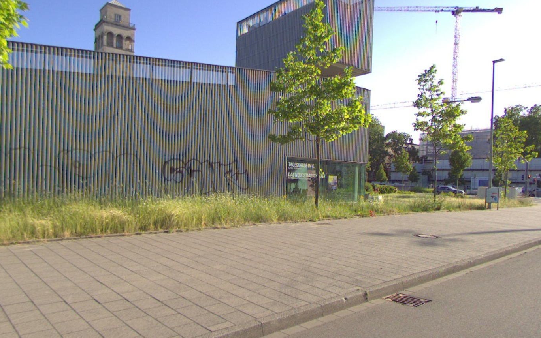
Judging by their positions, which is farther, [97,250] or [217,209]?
[217,209]

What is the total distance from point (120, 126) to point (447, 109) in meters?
17.7

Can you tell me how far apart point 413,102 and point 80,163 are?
1889 cm

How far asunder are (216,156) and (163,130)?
307cm

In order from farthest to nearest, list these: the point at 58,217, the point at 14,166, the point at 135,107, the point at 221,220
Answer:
the point at 135,107, the point at 14,166, the point at 221,220, the point at 58,217

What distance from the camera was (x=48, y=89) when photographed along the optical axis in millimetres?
14300

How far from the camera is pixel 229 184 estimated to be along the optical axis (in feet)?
65.1

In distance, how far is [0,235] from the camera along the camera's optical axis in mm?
6875

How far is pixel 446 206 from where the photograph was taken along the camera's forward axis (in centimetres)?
2159

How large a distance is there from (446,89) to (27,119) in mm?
21861

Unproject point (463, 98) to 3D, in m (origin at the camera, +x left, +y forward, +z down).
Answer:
(-10.30, 22.38, -3.63)

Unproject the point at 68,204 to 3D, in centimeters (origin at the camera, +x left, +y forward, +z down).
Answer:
(462, 854, 77)

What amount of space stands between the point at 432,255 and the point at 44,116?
1374cm

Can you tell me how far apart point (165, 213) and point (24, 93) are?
27.8 ft

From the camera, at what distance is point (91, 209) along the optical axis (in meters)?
8.43

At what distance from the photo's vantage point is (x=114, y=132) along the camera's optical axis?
1600cm

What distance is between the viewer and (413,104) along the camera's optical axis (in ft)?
80.1

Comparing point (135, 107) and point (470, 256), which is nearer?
point (470, 256)

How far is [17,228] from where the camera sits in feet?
24.1

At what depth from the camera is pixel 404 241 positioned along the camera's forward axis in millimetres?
9633

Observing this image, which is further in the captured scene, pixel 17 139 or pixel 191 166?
pixel 191 166

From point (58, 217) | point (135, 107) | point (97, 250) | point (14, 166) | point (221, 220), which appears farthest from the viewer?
point (135, 107)

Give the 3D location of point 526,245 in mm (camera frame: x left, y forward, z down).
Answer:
(-6407, 10485, 1868)
